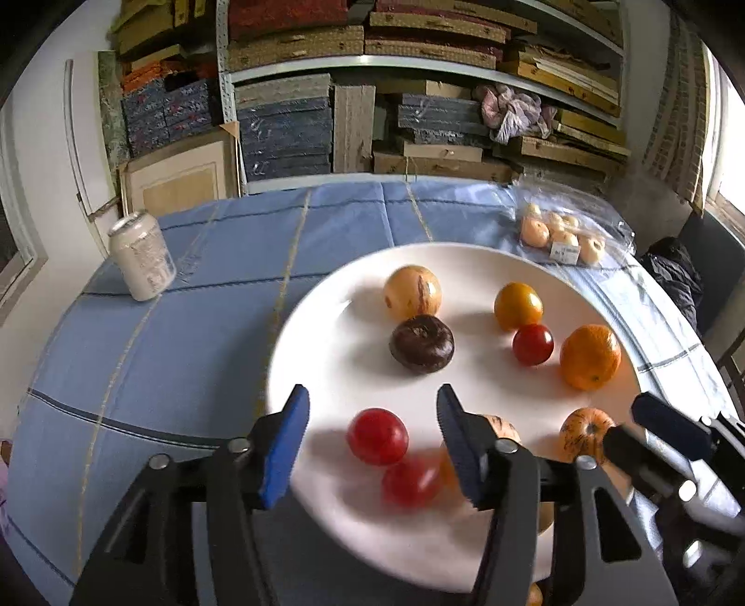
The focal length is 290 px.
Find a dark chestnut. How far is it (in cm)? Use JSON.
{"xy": [423, 344], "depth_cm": 17.8}
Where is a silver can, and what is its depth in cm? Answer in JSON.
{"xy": [138, 247], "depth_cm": 20.9}
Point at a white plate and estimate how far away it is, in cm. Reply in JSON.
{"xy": [332, 346], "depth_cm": 19.5}
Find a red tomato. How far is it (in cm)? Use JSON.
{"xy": [376, 434], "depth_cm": 13.0}
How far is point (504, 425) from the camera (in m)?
0.127
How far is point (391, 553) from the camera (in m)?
0.090
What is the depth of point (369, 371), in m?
0.190
